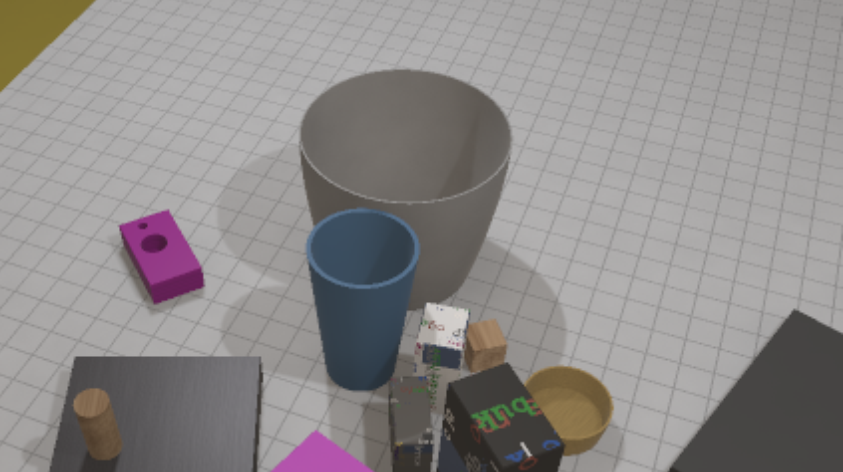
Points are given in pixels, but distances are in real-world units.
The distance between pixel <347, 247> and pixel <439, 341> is 8.8 cm.
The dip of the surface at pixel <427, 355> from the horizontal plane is 89°.
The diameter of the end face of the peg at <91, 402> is 2.1 cm.
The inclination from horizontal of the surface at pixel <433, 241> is 84°.
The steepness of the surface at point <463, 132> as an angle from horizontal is 84°.
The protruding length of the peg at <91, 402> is 4.6 cm.
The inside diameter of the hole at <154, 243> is 2.0 cm.
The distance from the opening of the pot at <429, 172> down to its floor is 11.7 cm.
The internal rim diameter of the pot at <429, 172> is 14.1 cm.
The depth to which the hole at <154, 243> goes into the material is 1.5 cm.
